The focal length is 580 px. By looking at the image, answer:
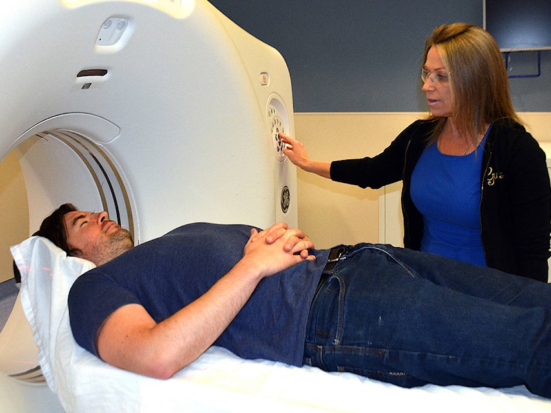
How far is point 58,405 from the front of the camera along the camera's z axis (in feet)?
4.65

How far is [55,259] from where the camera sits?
4.63 feet

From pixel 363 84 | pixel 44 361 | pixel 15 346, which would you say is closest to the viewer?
pixel 44 361

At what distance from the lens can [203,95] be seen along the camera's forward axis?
5.30 feet

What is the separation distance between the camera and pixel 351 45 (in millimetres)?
3183

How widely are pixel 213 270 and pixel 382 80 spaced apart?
2.18m

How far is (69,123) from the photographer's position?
1437 millimetres

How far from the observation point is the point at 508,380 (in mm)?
1033

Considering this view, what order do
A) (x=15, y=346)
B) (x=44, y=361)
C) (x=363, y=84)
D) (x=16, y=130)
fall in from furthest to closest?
(x=363, y=84)
(x=15, y=346)
(x=44, y=361)
(x=16, y=130)

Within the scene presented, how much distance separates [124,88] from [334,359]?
32.5 inches

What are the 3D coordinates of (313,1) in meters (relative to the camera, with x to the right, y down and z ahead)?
(0.21, -1.13, 3.21)

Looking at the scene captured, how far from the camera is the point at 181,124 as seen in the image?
162 cm

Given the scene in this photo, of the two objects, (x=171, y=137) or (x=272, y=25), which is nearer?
(x=171, y=137)

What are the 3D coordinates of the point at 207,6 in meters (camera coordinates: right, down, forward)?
(-0.18, -0.53, 1.53)

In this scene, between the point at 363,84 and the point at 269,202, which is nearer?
the point at 269,202

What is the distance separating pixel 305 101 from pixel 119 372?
245 cm

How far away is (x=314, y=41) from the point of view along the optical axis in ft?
10.7

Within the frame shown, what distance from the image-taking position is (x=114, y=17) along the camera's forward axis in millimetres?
1218

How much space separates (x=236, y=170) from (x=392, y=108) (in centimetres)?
167

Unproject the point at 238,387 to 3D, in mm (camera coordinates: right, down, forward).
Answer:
(-71, 341, 1093)

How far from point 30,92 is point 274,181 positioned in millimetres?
895

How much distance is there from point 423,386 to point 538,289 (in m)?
0.33

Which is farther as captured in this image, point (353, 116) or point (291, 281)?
point (353, 116)
